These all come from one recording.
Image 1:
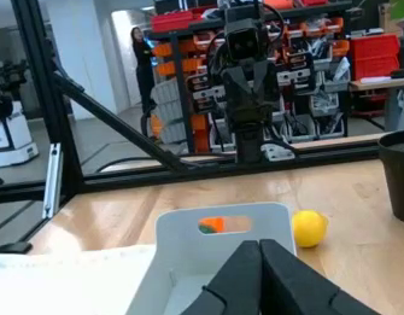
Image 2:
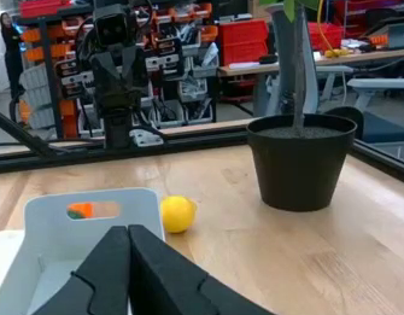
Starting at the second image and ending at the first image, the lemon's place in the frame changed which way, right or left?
right
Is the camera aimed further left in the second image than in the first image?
no
